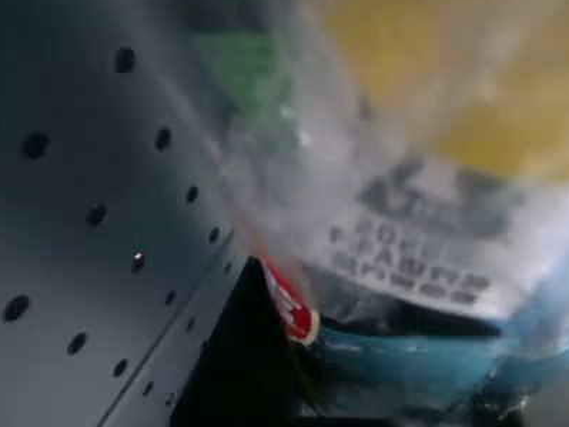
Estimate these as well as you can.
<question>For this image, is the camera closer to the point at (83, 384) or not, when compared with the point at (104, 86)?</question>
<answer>No.</answer>
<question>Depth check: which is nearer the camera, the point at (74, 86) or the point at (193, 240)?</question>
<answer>point at (74, 86)</answer>
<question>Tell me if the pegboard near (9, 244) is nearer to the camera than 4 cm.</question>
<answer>No.</answer>
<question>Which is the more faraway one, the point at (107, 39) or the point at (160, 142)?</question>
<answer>point at (160, 142)</answer>
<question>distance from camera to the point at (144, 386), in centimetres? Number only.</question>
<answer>15</answer>
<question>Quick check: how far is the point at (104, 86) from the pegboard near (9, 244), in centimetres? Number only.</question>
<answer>3</answer>
